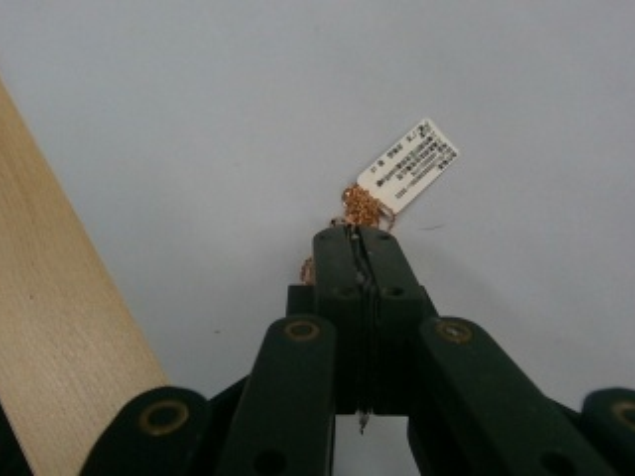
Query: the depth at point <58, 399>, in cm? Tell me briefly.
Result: Measured from the camera, point <58, 399> is 12.2 cm away.
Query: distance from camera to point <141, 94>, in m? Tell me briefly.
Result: The z-distance from the camera to point <141, 94> is 0.140 m.
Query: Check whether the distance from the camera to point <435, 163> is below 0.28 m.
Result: yes
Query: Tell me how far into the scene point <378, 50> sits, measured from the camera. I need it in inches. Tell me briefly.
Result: The depth of point <378, 50> is 5.5 in.
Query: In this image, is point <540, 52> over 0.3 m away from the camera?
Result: no
